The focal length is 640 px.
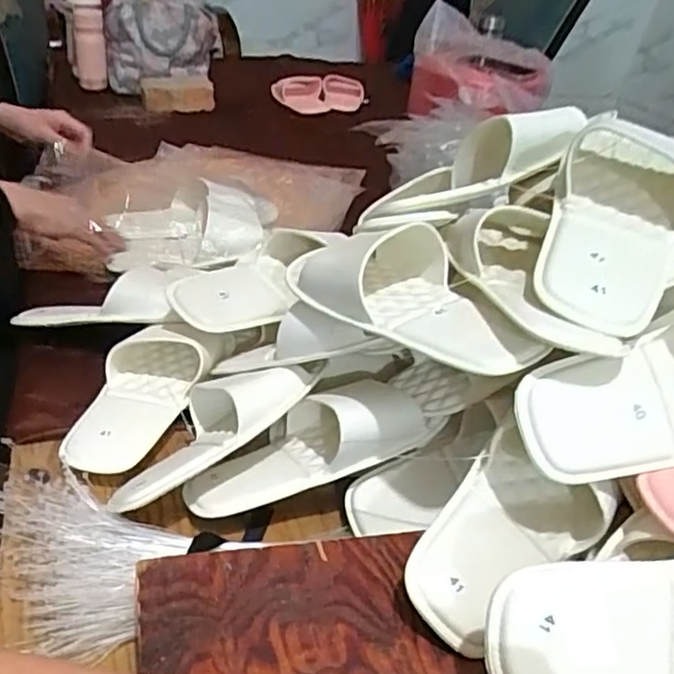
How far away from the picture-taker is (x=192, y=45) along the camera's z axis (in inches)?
59.41

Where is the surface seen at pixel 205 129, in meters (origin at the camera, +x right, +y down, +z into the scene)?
(-0.313, -0.478, 1.537)

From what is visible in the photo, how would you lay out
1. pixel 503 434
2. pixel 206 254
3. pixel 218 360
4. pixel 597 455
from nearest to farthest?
pixel 597 455 → pixel 503 434 → pixel 218 360 → pixel 206 254

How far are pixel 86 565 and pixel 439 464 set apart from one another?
11.23 inches

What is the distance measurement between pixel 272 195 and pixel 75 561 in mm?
781

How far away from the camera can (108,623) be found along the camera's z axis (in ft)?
1.280

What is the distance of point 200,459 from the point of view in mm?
481

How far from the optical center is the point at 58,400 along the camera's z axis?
58.7cm

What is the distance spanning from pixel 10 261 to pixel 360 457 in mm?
482

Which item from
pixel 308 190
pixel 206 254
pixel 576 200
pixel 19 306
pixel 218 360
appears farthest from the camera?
pixel 308 190

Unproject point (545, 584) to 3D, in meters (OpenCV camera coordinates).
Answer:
(0.111, 0.133, 0.342)

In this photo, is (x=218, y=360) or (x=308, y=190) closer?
(x=218, y=360)

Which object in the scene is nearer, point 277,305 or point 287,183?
point 277,305

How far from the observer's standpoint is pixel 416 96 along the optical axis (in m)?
1.614

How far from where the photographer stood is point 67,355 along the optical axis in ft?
2.186

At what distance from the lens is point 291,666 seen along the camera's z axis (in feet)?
1.150

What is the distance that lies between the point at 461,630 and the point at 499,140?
438 mm

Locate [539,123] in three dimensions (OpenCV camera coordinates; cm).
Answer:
(16.9, -17.8, 60.4)

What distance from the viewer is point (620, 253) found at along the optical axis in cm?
47.7

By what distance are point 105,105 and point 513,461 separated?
4.764 ft

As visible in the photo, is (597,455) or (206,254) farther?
(206,254)

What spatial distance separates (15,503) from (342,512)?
26.4 cm

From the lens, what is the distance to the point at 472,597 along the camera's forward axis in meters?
0.390
